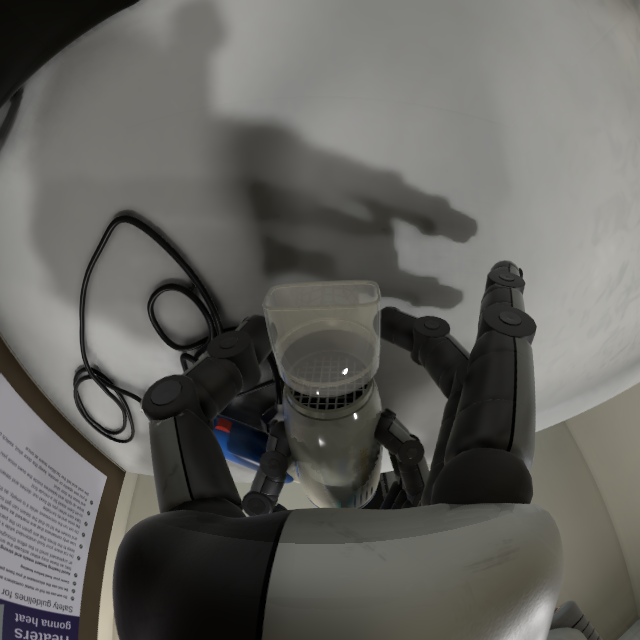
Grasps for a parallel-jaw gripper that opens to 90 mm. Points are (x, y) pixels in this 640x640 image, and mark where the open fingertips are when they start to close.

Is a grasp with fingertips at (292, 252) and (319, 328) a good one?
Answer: Yes

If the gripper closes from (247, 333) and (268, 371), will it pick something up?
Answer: No

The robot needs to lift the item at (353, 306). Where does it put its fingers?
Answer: [[315, 257], [323, 323]]

